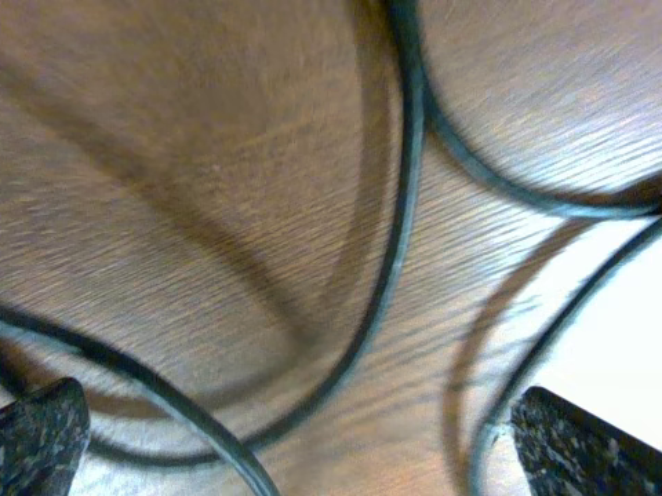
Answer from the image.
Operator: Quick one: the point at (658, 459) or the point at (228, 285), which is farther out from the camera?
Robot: Checking the point at (228, 285) against the point at (658, 459), the farther from the camera turns out to be the point at (228, 285).
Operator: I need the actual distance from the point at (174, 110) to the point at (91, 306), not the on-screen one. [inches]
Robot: The vector from the point at (174, 110) to the point at (91, 306) has a length of 2.4in.
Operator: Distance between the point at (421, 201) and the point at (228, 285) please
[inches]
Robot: Taking depth into account, the point at (421, 201) and the point at (228, 285) are 2.4in apart.
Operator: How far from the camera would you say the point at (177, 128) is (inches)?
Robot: The image puts the point at (177, 128) at a depth of 4.6in.
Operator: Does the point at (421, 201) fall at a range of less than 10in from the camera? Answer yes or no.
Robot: Yes
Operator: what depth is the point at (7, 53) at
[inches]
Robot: In camera coordinates, the point at (7, 53) has a depth of 4.2in.
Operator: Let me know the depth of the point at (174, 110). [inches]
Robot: The point at (174, 110) is at a depth of 4.6in.
